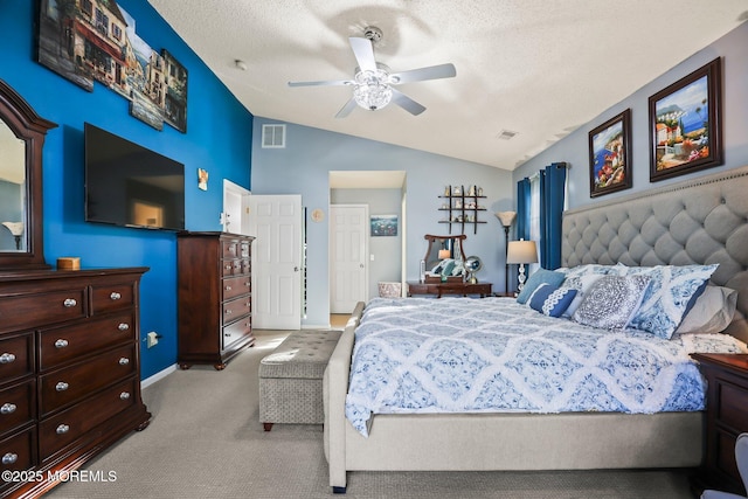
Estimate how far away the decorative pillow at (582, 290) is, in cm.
247.6
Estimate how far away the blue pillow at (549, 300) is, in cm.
246.1
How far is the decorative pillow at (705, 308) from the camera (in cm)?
189.1
